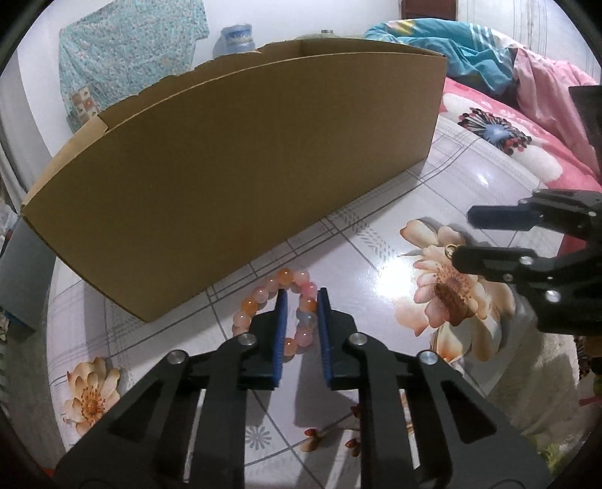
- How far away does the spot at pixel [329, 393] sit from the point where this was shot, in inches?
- 3.8 inches, roughly.
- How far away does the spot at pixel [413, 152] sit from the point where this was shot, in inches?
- 7.3 inches, roughly.
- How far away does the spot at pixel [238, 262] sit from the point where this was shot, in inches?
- 5.6 inches, roughly.
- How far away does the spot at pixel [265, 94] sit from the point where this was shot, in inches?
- 3.1 inches, roughly.
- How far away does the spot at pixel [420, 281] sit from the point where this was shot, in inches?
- 5.1 inches, roughly.
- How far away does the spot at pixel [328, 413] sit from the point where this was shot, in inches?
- 3.6 inches, roughly.
